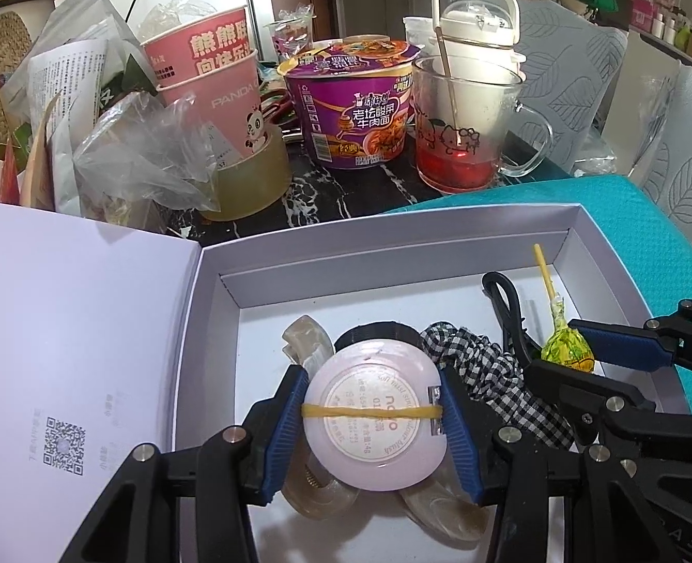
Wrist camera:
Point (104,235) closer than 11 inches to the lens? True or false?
true

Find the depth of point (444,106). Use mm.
Point (444,106) sits about 191 millimeters away.

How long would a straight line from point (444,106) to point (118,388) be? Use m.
roughly 0.244 meters

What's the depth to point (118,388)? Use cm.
That's 9.2 centimeters.

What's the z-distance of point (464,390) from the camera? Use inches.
Point (464,390) sits about 3.7 inches away.

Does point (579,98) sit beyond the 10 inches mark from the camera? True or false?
true

